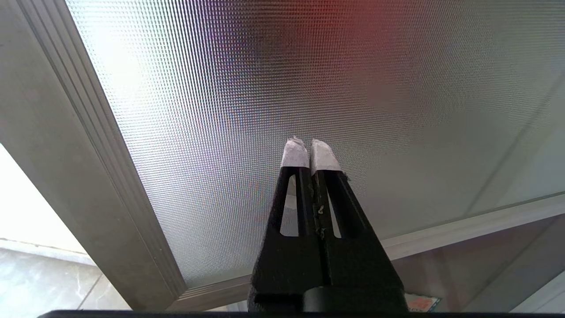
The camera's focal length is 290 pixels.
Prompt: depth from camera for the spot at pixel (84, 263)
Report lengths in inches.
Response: About 47.7 in.

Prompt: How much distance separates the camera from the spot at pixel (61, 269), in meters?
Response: Maybe 1.193 m.

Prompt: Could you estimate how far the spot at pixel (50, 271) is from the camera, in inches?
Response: Depth: 46.7 in.

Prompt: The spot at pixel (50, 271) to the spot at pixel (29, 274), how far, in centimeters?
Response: I'd say 7.9 cm.

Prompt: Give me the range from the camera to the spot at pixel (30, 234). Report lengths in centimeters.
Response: Somewhere near 115.4 cm.

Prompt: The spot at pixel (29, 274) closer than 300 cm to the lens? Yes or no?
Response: yes

